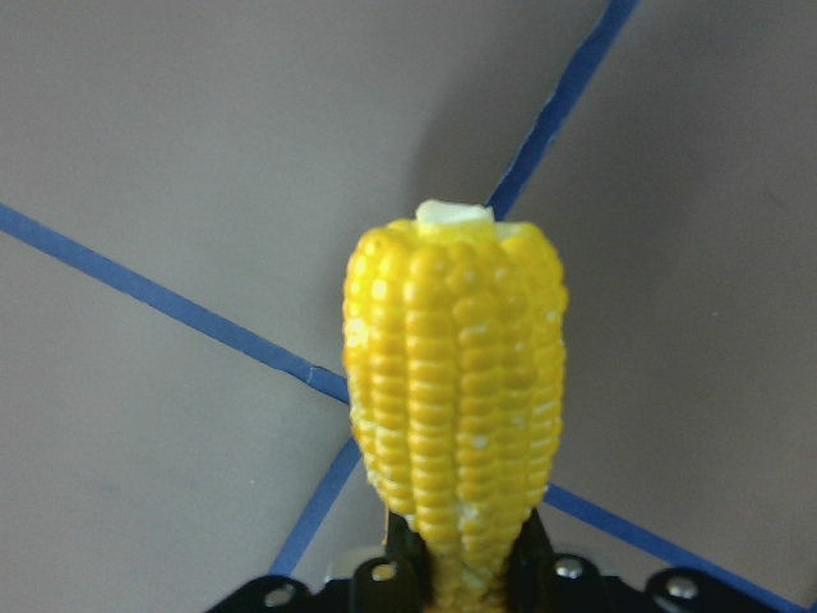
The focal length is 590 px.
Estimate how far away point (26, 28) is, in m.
0.215
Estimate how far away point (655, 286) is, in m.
0.241
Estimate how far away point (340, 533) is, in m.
0.271
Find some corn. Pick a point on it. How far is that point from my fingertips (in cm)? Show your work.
Where the fingertips would meet: pixel (457, 521), depth: about 16.0 cm
Corn: pixel (455, 296), depth: about 10.6 cm
Forward = object depth - fingertip depth = 10.6 - 16.0 = -5.4 cm
Right of the fingertips: about -0.5 cm
Down from the fingertips: about -6.0 cm
Total distance = sqrt(forward^2 + right^2 + down^2) = sqrt((-5.4)^2 + (-0.5)^2 + (-6.0)^2) = 8.1 cm
